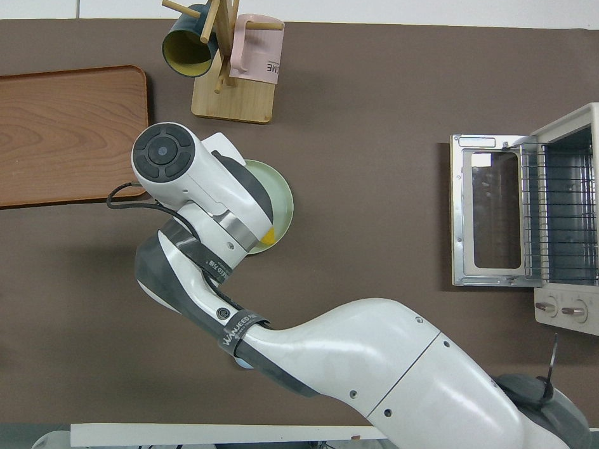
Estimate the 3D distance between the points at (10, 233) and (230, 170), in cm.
57.1
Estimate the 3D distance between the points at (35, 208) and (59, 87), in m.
0.248
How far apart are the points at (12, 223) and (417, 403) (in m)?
0.798
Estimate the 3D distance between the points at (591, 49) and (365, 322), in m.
0.866
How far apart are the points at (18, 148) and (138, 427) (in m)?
0.586
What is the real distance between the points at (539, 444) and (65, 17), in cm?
102.5
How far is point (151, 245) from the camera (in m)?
0.498
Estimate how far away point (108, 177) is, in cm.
84.9
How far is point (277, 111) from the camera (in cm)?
87.5
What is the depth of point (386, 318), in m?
0.405
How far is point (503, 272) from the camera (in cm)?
80.8
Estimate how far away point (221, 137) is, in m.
0.625
